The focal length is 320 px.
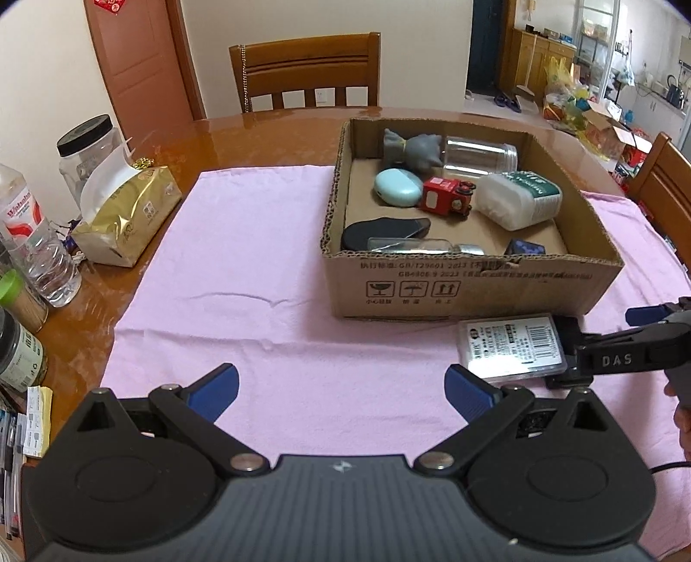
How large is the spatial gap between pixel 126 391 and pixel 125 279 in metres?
0.146

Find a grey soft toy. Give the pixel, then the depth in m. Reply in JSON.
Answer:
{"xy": [413, 147], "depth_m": 0.353}

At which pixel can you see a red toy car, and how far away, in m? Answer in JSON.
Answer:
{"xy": [447, 201], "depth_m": 0.303}

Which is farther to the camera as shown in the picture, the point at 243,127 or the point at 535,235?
the point at 243,127

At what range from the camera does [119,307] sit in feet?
0.952

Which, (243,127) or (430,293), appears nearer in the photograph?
(430,293)

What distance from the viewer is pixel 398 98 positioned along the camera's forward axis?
1.856 meters

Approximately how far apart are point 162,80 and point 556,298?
2.161 metres

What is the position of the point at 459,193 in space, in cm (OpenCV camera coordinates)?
(11.8, -9.7, 29.7)

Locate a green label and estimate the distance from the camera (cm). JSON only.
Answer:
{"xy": [518, 199], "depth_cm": 26.5}

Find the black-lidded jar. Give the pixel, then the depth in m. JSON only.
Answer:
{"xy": [89, 151], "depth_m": 0.305}

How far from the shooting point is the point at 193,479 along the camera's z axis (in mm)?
50

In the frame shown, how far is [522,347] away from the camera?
22.8cm

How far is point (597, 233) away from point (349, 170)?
0.917 ft

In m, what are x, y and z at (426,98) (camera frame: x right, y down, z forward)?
(0.568, -1.290, 1.838)

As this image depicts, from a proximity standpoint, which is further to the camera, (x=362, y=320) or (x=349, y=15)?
(x=349, y=15)

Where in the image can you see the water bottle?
(35, 246)

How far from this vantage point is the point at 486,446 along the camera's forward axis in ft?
0.210

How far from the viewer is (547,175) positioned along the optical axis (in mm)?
318

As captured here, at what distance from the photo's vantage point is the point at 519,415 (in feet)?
0.248

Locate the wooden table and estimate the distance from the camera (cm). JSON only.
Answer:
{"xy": [242, 142], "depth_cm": 49.1}

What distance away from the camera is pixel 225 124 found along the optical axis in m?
0.556

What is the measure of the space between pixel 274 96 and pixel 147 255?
637mm
